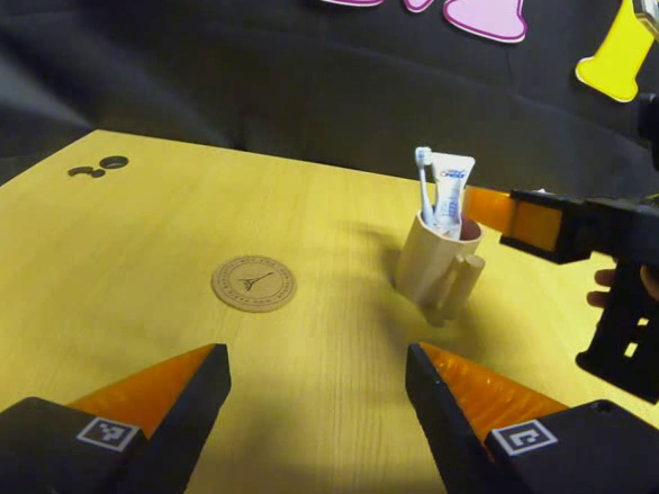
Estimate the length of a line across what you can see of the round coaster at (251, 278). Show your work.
Actual size ≈ 9.2 cm
Edges: (211, 283), (295, 283)
Size in pixels = 295 − 211 = 84 px
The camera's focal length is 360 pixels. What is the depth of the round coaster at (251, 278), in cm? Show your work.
Distance from the camera = focal length × actual size / size in pixels = 360 × 9.2 / 84 = 39.4 cm
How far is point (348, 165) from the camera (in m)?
0.690
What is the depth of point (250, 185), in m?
0.586
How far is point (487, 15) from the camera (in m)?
0.470
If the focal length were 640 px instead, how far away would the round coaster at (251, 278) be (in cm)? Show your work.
Distance from the camera = focal length × actual size / size in pixels = 640 × 9.2 / 84 = 70.1 cm
